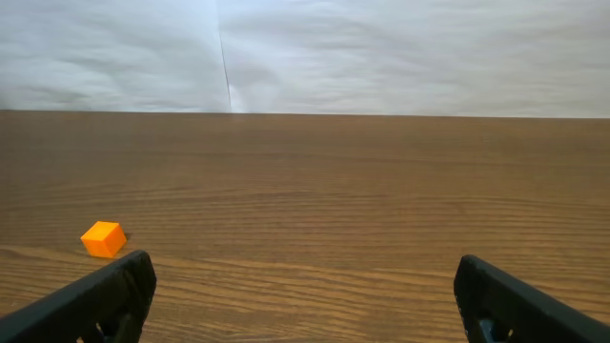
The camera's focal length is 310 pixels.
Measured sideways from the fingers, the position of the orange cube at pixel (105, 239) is 0.214 m to the left.
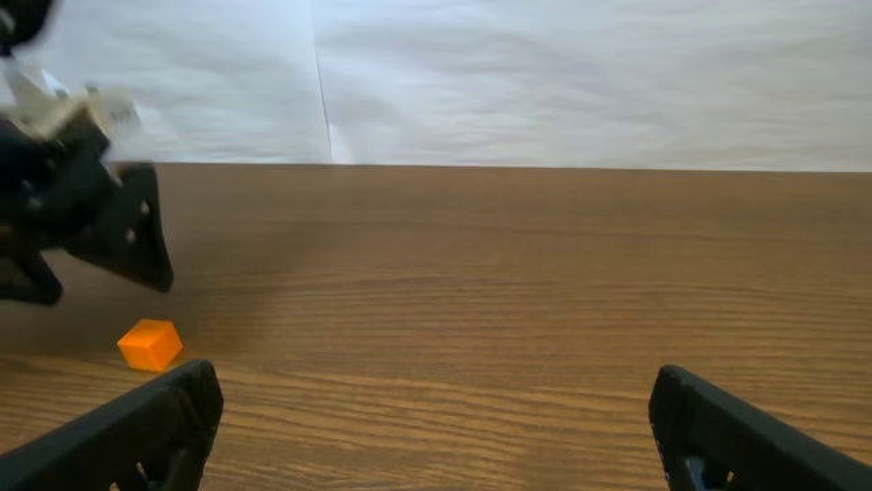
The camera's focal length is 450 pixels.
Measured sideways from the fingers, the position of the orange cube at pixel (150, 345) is 0.214 m to the left.
